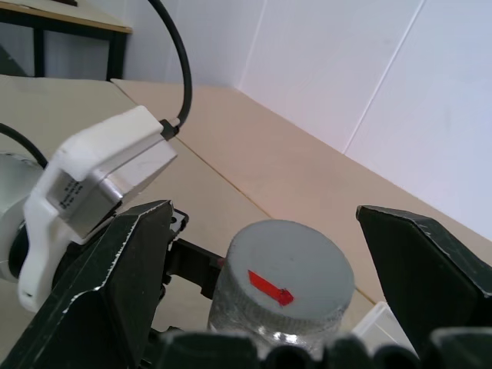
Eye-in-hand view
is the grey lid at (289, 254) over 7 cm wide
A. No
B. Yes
A. No

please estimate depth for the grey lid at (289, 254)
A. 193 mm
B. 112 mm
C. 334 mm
B. 112 mm

